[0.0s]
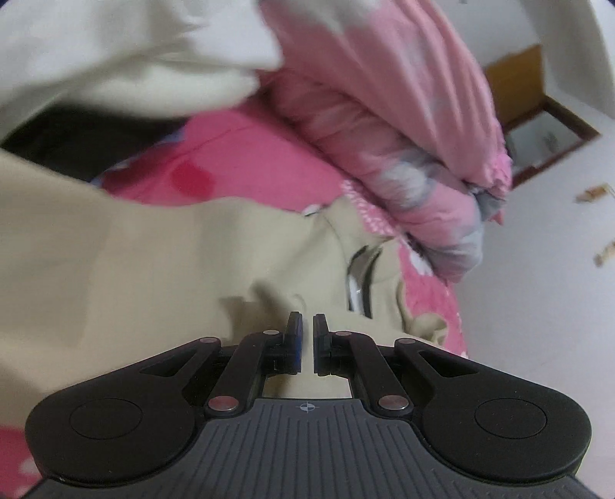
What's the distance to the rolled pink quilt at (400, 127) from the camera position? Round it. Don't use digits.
Seventeen inches
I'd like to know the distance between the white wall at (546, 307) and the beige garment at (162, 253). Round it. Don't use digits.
Sixty-five inches
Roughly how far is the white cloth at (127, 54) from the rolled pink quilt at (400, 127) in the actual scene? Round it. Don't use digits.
Seventeen inches
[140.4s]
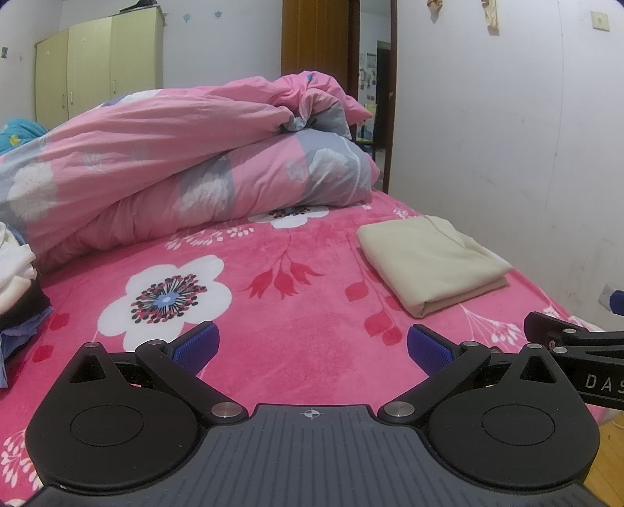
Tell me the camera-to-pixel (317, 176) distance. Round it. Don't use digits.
Twenty-nine inches
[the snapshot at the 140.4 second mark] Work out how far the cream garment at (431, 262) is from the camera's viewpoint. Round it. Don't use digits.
Nineteen inches
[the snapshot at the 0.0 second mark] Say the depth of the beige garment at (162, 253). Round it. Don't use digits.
Eight inches
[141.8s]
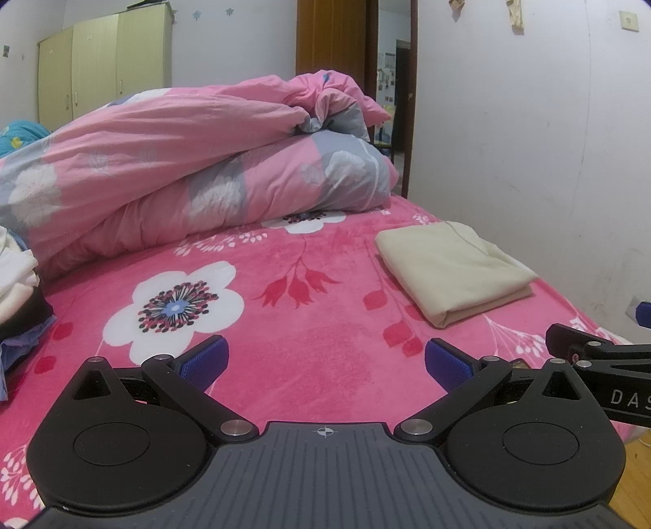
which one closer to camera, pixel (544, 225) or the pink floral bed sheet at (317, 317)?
The pink floral bed sheet at (317, 317)
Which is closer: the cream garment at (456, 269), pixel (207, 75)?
The cream garment at (456, 269)
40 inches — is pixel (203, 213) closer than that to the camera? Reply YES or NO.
YES
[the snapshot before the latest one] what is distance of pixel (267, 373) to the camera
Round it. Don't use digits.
Thirteen inches
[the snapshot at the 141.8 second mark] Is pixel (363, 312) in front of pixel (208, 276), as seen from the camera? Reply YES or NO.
YES
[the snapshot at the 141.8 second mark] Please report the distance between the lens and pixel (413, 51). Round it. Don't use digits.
Sixty-four inches
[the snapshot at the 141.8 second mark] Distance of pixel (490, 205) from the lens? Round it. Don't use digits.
Fifty-five inches
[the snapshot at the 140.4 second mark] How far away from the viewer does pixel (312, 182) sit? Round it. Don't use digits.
Twenty-nine inches
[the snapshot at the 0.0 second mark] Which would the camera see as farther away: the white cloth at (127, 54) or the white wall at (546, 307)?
The white wall
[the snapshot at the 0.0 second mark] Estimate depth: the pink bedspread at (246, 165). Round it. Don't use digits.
Thirteen inches
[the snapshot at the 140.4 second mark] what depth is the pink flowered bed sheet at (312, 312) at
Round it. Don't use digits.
Seventeen inches
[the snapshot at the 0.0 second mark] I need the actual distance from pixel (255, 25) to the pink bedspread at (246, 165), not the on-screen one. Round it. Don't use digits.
Seven inches
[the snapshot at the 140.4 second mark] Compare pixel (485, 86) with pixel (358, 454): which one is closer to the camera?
Pixel (358, 454)
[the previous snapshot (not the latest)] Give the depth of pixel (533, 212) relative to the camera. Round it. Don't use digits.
Forty inches
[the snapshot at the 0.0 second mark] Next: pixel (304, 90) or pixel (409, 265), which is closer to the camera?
Pixel (304, 90)
